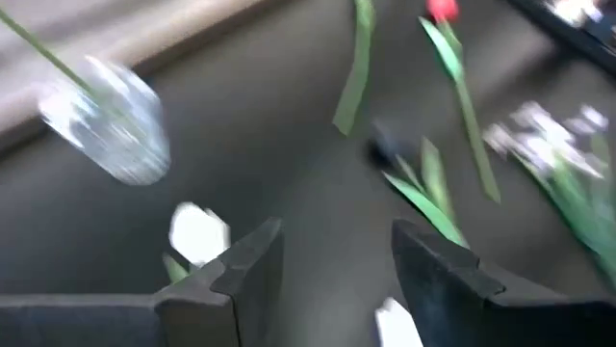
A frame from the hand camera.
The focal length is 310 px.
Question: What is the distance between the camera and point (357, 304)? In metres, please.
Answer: 0.278

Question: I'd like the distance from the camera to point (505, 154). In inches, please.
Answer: 15.6

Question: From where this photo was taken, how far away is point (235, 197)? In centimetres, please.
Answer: 29.6

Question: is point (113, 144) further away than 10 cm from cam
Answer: Yep.

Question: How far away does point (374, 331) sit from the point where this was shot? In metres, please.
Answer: 0.272

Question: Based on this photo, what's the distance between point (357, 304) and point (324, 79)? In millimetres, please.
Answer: 257

